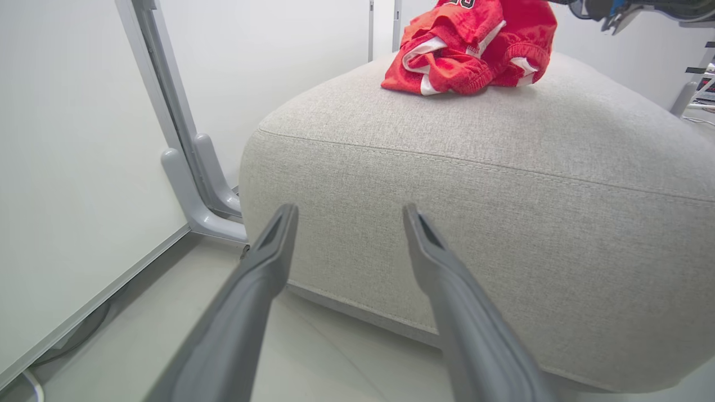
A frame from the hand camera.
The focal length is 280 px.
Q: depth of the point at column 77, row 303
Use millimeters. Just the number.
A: 409
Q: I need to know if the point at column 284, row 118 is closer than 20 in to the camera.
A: yes
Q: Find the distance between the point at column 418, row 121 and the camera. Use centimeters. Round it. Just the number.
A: 28
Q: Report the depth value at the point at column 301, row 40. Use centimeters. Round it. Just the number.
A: 82
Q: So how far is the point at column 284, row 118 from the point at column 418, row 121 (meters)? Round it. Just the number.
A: 0.17
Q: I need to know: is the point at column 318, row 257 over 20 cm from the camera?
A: yes
